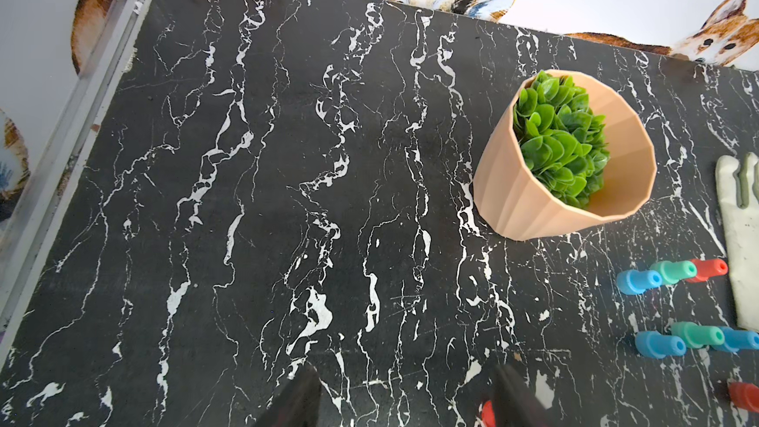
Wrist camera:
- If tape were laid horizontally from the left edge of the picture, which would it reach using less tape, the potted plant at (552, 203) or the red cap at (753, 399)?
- The potted plant
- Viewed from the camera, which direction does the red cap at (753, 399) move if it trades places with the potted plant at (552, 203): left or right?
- Left
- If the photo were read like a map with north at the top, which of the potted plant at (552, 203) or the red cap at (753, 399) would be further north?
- The potted plant
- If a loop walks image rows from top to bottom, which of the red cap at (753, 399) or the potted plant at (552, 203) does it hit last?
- The red cap
